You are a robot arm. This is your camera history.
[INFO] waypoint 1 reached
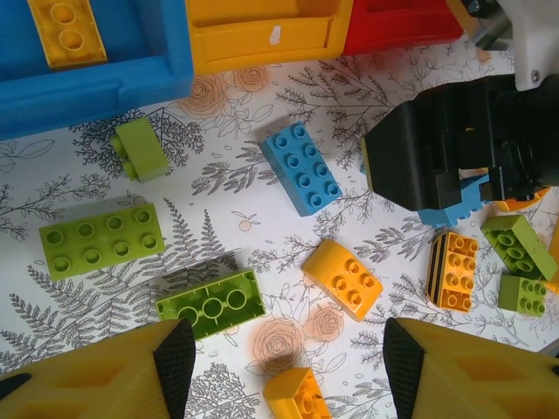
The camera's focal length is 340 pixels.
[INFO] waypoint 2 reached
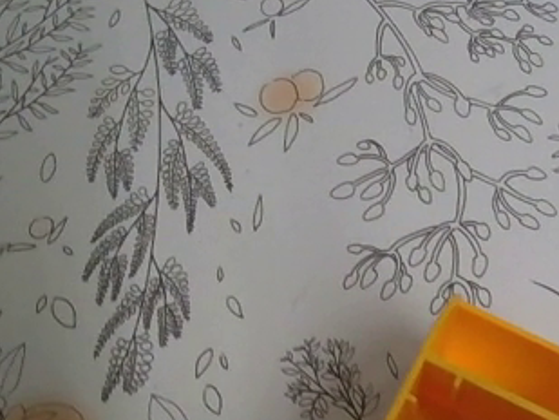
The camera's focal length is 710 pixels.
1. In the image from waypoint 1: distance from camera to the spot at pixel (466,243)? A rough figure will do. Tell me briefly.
The camera is 29 cm from the spot at pixel (466,243).
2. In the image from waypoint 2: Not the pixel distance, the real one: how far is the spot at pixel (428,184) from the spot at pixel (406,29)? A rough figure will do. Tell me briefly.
Approximately 5 cm.
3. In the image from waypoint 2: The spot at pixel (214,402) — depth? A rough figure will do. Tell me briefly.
About 16 cm.
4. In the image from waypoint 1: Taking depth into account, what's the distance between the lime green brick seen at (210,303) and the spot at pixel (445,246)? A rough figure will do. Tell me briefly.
roughly 20 cm
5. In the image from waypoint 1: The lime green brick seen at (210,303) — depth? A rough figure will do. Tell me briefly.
The lime green brick seen at (210,303) sits about 22 cm away.
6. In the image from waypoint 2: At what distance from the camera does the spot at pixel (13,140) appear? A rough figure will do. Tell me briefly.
I'd estimate 20 cm.
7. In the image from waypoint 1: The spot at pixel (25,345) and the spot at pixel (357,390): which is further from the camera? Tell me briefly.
The spot at pixel (357,390), it's more distant.
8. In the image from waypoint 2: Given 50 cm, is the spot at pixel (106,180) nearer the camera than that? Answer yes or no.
yes
